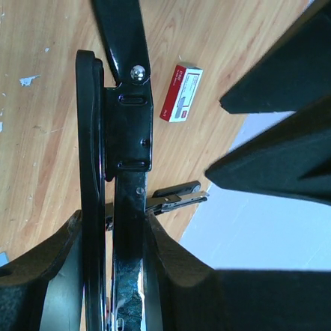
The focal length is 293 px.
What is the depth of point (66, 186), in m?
0.326
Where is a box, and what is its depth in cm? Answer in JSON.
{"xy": [181, 92], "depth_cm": 35.5}
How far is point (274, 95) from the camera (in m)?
0.161
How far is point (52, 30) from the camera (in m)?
0.219
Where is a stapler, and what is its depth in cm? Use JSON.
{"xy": [129, 142], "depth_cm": 12.3}
